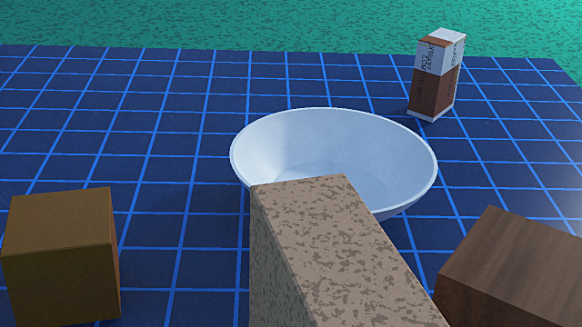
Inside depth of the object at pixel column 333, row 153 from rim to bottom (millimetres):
23
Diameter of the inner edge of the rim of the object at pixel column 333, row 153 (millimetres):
97
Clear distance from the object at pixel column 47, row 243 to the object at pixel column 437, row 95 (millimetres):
213
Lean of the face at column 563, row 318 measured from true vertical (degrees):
90
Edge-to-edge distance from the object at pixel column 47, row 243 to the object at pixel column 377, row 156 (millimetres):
57
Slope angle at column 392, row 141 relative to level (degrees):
54
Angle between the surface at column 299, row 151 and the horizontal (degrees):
45
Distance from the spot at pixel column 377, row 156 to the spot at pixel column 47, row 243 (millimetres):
179
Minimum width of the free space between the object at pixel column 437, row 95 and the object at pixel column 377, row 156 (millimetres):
64
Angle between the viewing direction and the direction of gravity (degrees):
58
